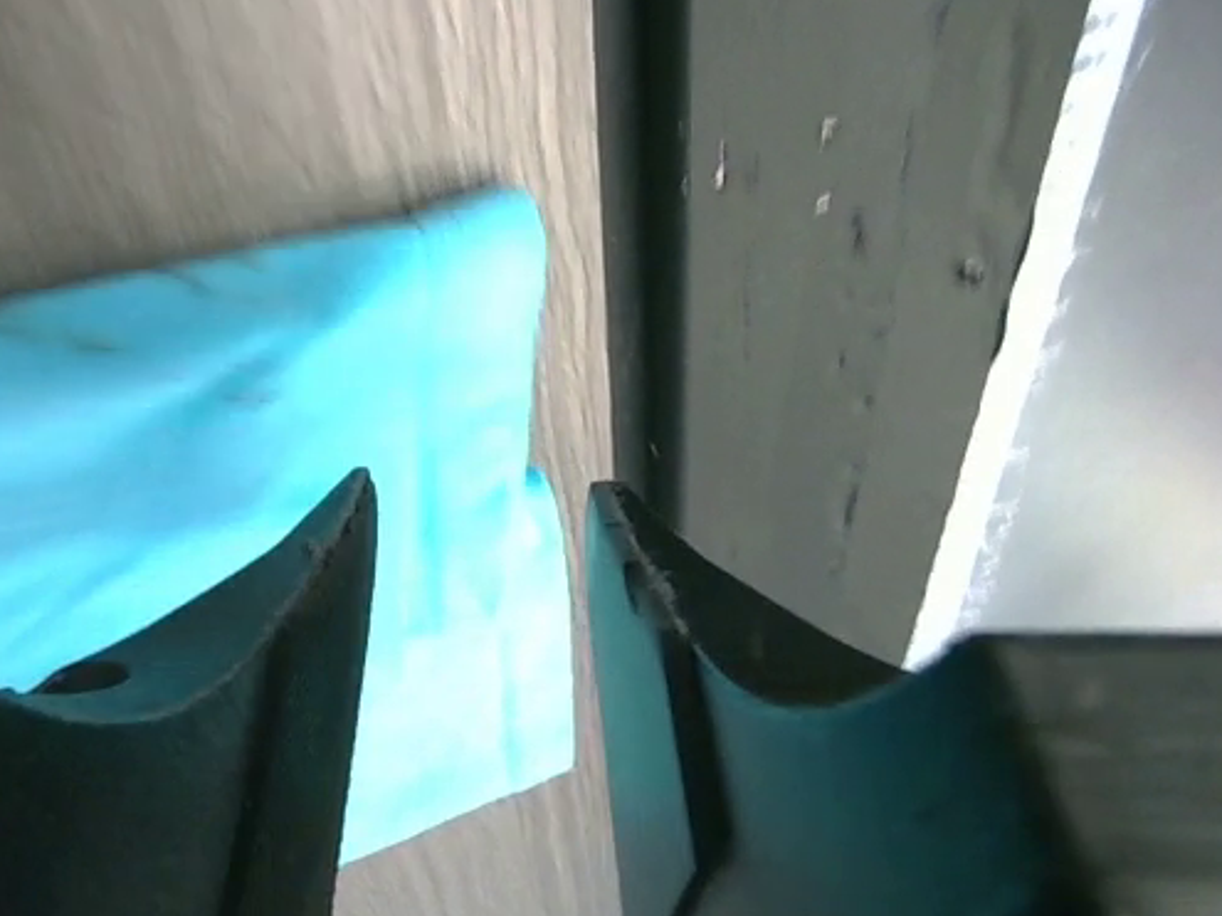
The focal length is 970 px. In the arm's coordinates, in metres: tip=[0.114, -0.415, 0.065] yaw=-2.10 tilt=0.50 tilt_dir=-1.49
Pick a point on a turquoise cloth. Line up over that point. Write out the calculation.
Turquoise cloth: at (8, 480)
Going straight down, the gripper lands at: (401, 363)
Gap right in the image ≈ -0.070 m
Gap up in the image ≈ -0.011 m
Image right, in the arm's axes = (cos(yaw), sin(yaw)) = (cos(-2.10), sin(-2.10)) = (-0.505, -0.863)
Image up, in the arm's axes = (-sin(yaw), cos(yaw)) = (0.863, -0.505)
Move = gap right * image right + gap up * image up = -0.070 * (-0.505, -0.863) + (-0.011) * (0.863, -0.505) = (0.026, 0.066) m
New position = tip + move = (0.114, -0.415) + (0.026, 0.066) = (0.140, -0.349) m
Distance to move = sqrt(0.026^2 + 0.066^2) = 0.071 m
Lined up before moving (within 0.02 m)? 0.071 >= 0.02, so no
